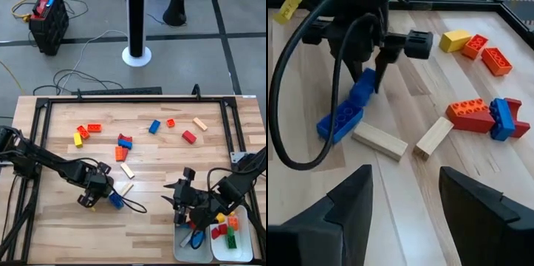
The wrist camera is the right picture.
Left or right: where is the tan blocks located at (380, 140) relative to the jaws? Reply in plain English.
From what I can see, left.
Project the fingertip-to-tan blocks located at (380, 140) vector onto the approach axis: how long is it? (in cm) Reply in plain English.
It's 21.0 cm.
